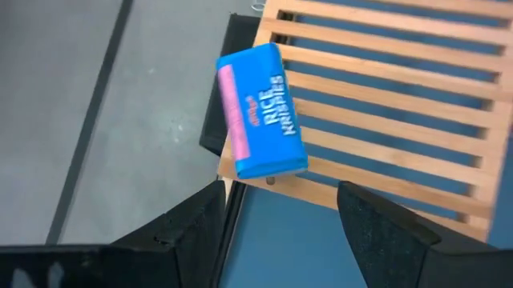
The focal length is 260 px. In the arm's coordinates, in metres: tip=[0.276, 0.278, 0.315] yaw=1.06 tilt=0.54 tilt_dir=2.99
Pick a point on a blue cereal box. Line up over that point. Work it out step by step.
Blue cereal box: pixel (268, 147)
Where the gripper would land: (301, 189)
Gap right in the picture ≈ -0.013 m
Gap up in the picture ≈ 0.026 m
Picture right, in the arm's axes = (cos(yaw), sin(yaw)) = (cos(1.06), sin(1.06)) = (0.489, 0.872)
Picture up, in the arm's axes = (-sin(yaw), cos(yaw)) = (-0.872, 0.489)
Move = gap right × picture right + gap up × picture up = -0.013 × (0.489, 0.872) + 0.026 × (-0.872, 0.489) = (-0.029, 0.001) m
Target = tip + move = (0.276, 0.278) + (-0.029, 0.001) = (0.247, 0.279) m
Distance to move = √((-0.029)² + 0.001²) = 0.029 m
Lined up before the move (within 0.02 m)? 0.029 ≥ 0.02, so no
